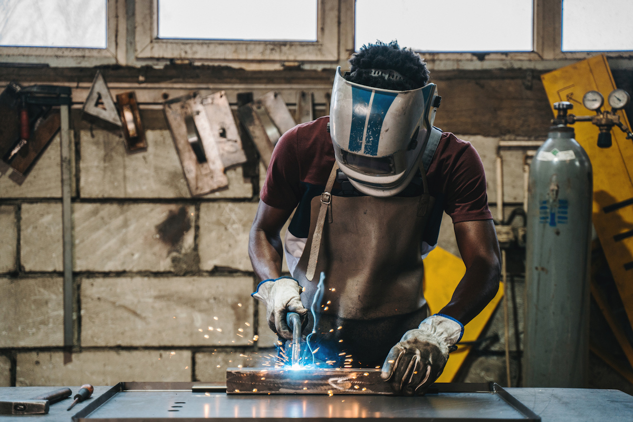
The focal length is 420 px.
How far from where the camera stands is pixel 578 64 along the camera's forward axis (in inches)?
99.0

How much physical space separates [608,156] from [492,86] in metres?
0.78

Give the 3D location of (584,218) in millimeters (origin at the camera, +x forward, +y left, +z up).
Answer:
(2158, -1386, -37)

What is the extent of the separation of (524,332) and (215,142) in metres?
2.09

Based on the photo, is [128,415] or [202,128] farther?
[202,128]

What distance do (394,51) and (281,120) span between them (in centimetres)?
131

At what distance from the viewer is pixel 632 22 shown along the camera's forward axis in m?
2.75

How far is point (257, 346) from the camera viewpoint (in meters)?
2.55

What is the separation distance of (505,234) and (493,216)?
16 cm

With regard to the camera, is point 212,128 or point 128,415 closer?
point 128,415

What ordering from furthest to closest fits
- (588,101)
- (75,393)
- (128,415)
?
1. (588,101)
2. (75,393)
3. (128,415)

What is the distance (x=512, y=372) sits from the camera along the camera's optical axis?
100 inches

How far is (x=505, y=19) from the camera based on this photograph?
2711 mm

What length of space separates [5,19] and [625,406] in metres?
3.67

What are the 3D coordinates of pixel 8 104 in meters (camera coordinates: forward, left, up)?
(2.48, 1.83, 0.64)

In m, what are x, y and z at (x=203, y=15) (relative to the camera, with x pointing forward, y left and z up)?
(2.67, 0.72, 1.25)

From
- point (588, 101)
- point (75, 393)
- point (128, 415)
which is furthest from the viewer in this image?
point (588, 101)

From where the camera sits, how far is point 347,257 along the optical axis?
1485 millimetres

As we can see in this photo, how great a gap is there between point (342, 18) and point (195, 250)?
172cm

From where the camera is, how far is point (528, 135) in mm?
2598

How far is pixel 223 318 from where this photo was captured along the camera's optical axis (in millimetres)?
2533

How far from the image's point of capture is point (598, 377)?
252cm
